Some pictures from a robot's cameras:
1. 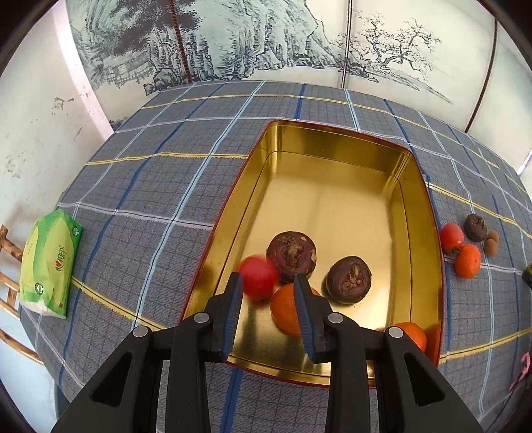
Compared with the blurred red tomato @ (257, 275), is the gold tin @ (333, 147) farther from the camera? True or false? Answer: true
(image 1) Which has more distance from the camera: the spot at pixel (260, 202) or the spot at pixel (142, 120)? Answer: the spot at pixel (142, 120)
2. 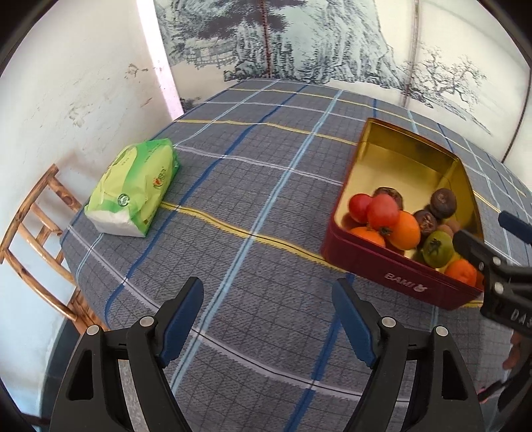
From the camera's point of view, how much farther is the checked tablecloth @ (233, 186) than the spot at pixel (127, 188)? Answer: 57mm
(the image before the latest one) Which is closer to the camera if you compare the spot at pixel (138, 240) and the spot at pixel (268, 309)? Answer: the spot at pixel (268, 309)
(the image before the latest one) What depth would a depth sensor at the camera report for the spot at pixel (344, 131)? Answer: 204mm
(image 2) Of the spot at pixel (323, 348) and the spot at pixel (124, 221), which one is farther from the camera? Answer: the spot at pixel (124, 221)
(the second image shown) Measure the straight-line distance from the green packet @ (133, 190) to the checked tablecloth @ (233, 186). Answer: 124mm
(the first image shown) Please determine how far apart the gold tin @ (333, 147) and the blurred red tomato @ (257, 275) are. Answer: 177mm
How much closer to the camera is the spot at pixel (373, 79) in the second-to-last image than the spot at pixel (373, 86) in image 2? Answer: 67mm
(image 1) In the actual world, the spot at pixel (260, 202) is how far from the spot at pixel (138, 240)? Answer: 143mm
